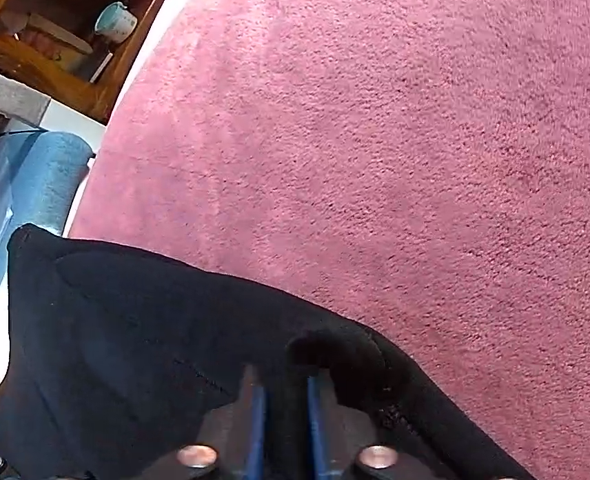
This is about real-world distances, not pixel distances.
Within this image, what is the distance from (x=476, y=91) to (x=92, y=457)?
215mm

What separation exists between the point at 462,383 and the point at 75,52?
4.267ft

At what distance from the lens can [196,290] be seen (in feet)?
0.506

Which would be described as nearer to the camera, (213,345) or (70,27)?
(213,345)

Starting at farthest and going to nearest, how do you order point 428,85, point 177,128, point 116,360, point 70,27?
1. point 70,27
2. point 177,128
3. point 116,360
4. point 428,85

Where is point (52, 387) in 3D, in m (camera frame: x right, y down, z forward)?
(-0.129, 0.077, 0.189)

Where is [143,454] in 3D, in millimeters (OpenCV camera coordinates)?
(-61, 86, 148)

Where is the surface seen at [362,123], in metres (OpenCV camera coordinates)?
(0.024, -0.041, 0.144)

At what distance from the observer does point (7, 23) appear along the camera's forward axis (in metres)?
0.877

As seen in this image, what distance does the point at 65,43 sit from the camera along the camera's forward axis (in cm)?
100.6

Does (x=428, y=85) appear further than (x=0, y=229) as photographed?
No

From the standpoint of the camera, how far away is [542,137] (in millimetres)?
106

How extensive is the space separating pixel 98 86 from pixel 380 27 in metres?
1.075

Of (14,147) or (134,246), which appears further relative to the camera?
(14,147)

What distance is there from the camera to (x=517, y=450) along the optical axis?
9.3 centimetres

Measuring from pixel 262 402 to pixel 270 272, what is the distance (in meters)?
0.058

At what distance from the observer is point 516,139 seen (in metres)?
0.111

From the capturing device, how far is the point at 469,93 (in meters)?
0.122

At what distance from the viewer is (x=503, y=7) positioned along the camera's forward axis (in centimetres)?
12.0

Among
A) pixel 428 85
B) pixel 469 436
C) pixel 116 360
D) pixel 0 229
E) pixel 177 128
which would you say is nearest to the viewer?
pixel 469 436

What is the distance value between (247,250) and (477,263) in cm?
8.3

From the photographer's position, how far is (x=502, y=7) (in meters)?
0.120

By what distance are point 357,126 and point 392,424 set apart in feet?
0.320
